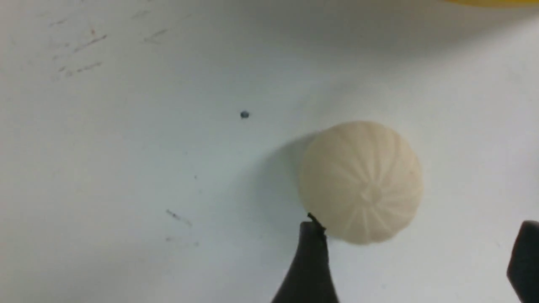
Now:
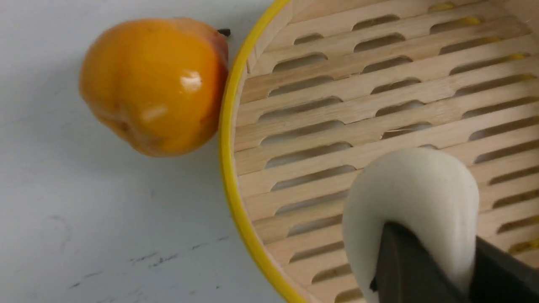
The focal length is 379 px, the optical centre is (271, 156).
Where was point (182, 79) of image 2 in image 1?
out of view
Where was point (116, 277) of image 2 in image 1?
out of view
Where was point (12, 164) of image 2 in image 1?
out of view
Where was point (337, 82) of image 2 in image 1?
out of view
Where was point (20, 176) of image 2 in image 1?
out of view
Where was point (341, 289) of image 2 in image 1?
out of view
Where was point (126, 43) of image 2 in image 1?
out of view
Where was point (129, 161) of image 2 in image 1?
out of view
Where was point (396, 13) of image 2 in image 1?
out of view
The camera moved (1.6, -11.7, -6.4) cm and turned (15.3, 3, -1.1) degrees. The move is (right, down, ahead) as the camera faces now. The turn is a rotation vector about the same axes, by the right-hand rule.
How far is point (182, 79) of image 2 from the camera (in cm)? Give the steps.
In image 1: out of view, so can't triangulate
Estimated depth ≈ 18.7 cm
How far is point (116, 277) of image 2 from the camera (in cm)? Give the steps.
In image 1: out of view, so can't triangulate
Estimated depth ≈ 24.8 cm
